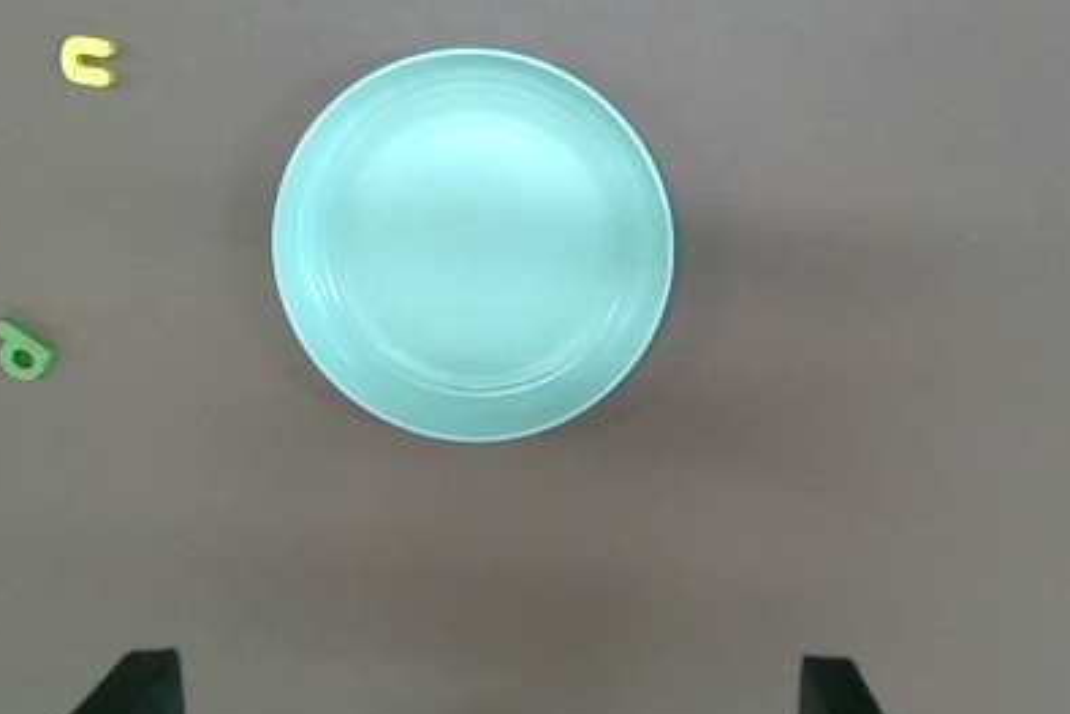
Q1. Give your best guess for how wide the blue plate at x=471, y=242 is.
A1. 19.7 centimeters

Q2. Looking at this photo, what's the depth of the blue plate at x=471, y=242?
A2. 54.1 centimeters

